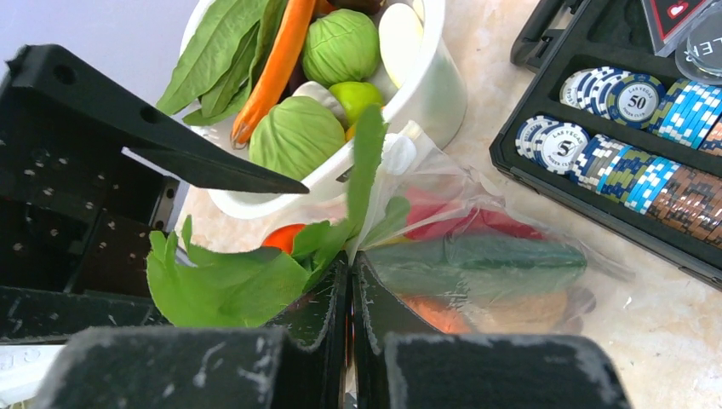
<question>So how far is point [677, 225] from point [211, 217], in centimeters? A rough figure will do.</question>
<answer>Approximately 59 cm.</answer>
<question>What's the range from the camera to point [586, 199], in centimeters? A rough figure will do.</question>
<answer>Approximately 27 cm.</answer>
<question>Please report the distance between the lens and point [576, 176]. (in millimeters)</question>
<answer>Approximately 271 mm.</answer>
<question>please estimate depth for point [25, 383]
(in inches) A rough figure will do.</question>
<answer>Approximately 14 in.</answer>
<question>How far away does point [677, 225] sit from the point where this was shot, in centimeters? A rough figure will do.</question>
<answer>Approximately 24 cm.</answer>
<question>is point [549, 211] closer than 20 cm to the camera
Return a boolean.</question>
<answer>False</answer>
